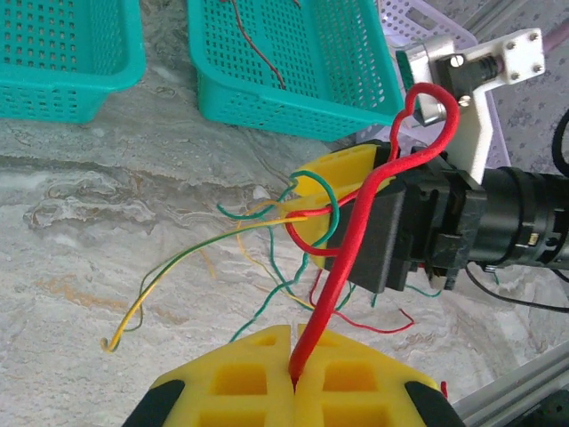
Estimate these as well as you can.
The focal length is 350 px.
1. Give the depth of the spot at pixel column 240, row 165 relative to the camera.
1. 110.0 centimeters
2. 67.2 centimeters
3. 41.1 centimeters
3.
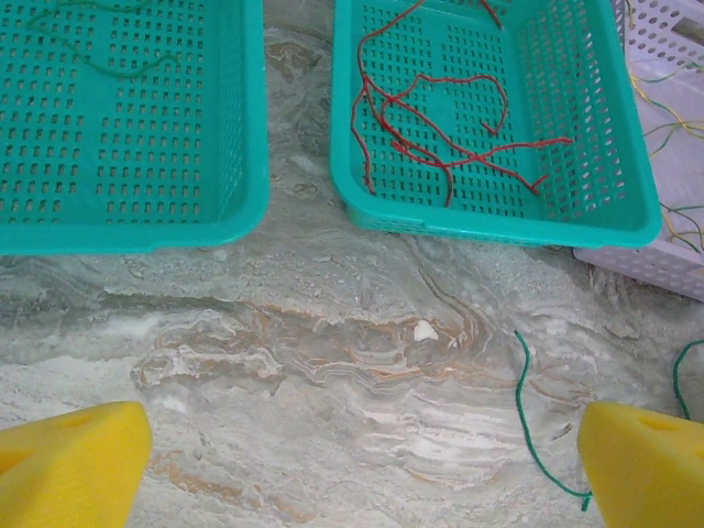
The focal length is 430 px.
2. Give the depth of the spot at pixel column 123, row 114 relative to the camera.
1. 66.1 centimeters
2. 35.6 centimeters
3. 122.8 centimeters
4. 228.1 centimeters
2.
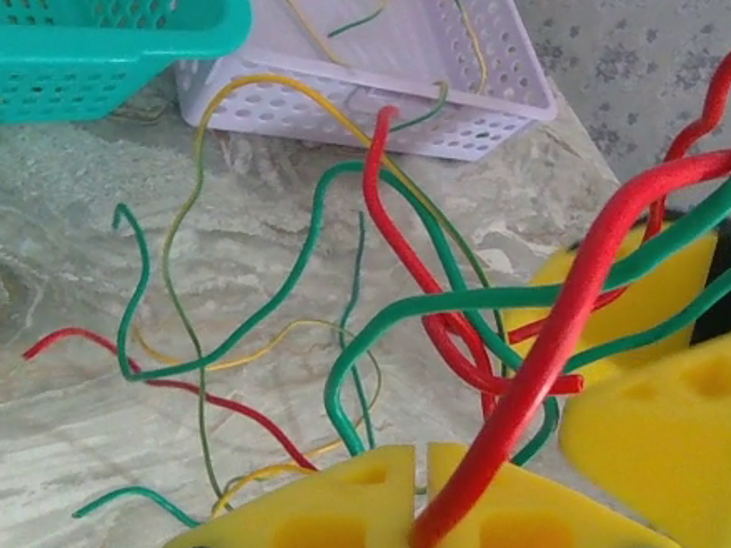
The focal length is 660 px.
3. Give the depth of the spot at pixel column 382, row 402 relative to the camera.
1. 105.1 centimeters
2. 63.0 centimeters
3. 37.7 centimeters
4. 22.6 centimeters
3.
